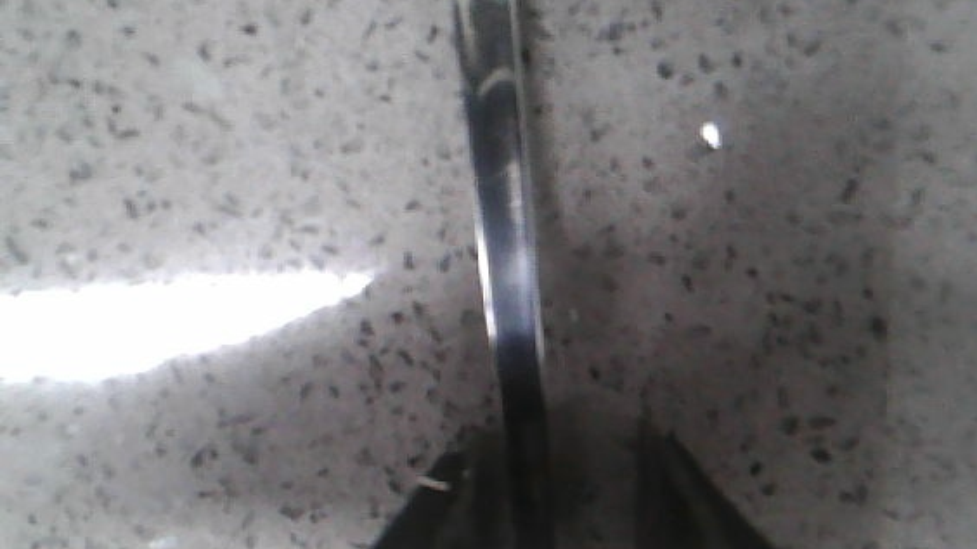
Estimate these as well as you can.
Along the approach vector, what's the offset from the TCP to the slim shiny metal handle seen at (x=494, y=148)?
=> 1.4 cm
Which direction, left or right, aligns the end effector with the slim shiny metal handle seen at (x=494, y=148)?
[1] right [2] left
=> [2]
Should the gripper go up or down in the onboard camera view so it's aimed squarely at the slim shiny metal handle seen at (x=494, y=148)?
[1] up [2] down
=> [1]
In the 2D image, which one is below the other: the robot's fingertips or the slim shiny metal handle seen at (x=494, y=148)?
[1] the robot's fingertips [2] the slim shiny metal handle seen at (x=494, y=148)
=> [1]
